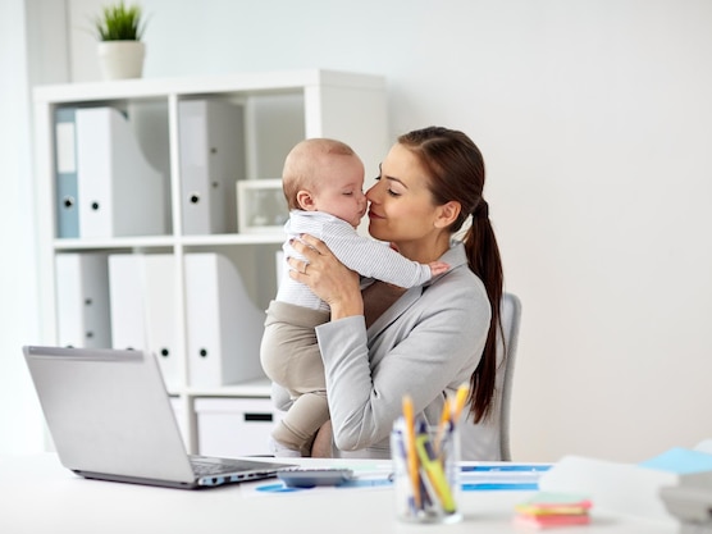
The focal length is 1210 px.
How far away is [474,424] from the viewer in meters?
2.41

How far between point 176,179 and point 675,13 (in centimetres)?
149

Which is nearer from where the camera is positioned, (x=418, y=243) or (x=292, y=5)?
(x=418, y=243)

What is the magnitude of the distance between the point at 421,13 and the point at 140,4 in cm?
97

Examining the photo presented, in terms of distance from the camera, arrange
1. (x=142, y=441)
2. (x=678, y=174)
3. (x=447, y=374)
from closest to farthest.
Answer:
(x=142, y=441) → (x=447, y=374) → (x=678, y=174)

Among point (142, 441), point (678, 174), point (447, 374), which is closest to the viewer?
point (142, 441)

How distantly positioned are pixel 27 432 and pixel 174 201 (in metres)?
1.06

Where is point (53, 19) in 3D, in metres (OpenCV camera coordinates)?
(-1.01, -0.82, 4.03)

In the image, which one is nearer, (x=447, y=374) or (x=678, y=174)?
(x=447, y=374)

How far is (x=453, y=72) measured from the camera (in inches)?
142

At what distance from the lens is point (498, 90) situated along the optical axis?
3545 mm

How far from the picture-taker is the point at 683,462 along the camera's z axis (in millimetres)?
1591

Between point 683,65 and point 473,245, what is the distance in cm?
127

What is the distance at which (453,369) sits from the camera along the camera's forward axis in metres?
2.23

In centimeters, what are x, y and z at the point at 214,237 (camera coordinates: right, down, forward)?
(-41, -9, 351)

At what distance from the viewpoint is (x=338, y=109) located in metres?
3.44

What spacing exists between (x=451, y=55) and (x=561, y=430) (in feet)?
3.78

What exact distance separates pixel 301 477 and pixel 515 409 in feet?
6.25

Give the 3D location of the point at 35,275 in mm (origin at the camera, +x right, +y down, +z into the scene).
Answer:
(-1049, 29, 3968)

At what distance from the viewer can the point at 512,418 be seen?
3591 mm

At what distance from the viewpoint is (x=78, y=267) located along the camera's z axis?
12.0ft

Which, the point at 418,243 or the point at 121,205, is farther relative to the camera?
the point at 121,205

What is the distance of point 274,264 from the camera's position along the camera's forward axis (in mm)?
3837
